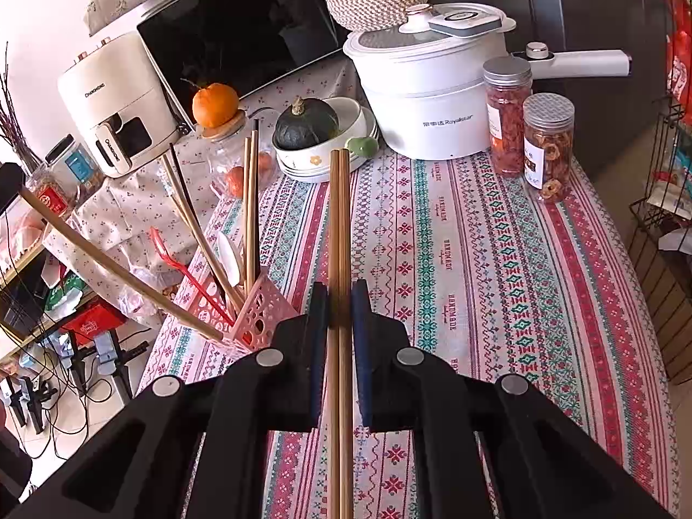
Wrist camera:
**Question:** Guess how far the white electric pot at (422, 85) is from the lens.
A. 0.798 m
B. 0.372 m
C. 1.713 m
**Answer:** B.

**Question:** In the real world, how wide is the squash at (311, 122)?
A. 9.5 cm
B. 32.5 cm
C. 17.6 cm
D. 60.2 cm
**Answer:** A.

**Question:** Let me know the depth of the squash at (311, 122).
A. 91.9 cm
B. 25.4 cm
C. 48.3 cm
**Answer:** C.

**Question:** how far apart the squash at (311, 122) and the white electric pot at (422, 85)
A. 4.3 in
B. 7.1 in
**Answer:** B.

